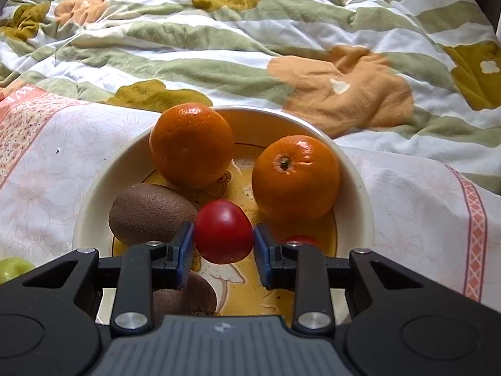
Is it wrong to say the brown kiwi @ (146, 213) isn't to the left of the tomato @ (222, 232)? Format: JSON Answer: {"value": "yes"}
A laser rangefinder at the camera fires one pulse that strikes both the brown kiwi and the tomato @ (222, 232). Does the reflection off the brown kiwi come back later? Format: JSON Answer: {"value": "yes"}
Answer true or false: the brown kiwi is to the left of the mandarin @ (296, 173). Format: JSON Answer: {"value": "true"}
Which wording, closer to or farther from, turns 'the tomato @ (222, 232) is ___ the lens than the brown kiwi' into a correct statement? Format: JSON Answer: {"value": "closer to"}
